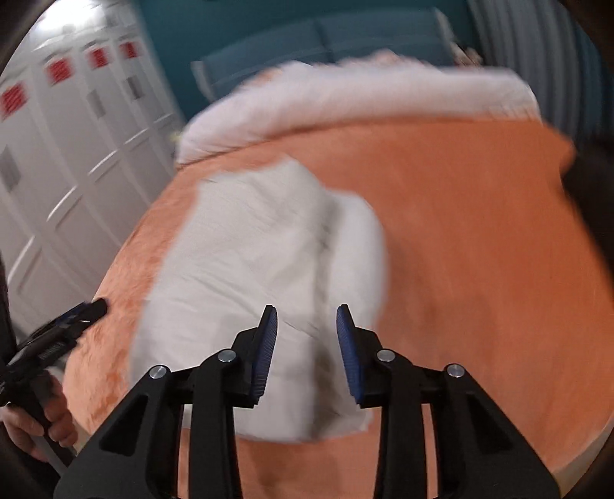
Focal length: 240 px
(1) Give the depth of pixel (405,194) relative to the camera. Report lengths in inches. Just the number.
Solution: 13.7
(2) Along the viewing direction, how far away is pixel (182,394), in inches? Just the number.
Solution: 2.5
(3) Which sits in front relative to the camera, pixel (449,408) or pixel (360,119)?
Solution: pixel (449,408)
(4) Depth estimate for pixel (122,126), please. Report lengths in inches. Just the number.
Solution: 43.1
